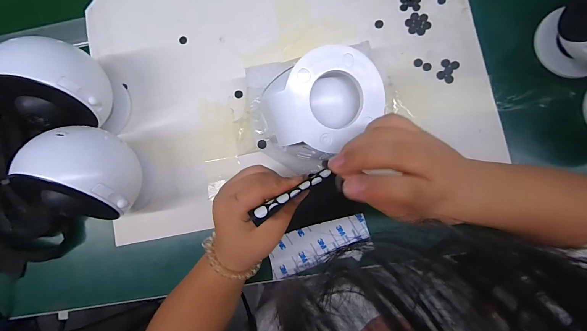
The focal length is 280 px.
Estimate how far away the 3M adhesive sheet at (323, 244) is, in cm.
33.4
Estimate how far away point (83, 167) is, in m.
0.242
